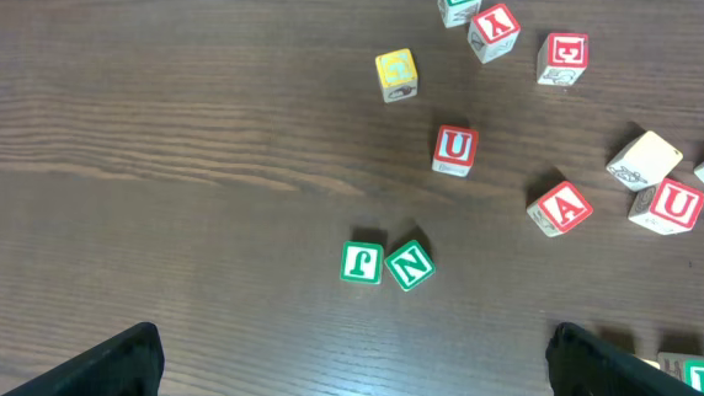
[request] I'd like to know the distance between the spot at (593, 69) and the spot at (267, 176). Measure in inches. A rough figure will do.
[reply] 12 inches
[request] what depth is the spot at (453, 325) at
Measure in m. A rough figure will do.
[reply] 0.32 meters
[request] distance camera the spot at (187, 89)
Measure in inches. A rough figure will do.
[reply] 16 inches
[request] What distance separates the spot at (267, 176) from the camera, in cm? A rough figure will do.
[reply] 37 centimeters
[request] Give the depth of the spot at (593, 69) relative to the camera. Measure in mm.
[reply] 345 millimeters
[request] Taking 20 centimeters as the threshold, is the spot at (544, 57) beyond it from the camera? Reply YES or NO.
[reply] YES
